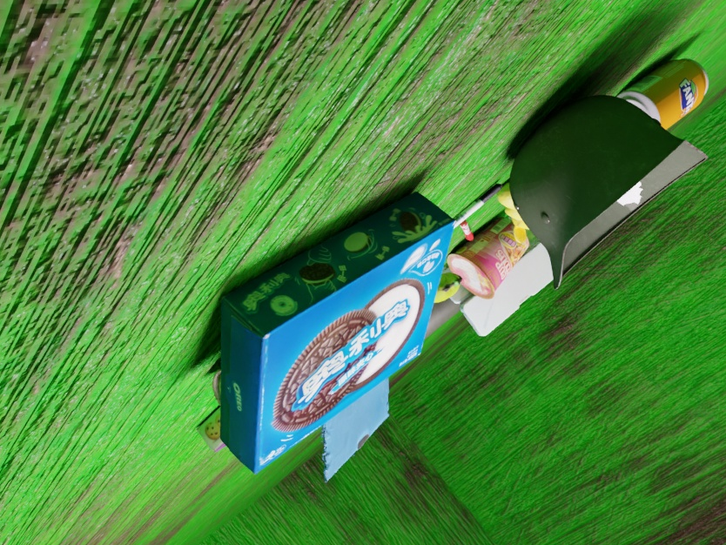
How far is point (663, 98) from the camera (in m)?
1.102
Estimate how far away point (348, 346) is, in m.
0.717
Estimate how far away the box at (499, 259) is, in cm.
133.8
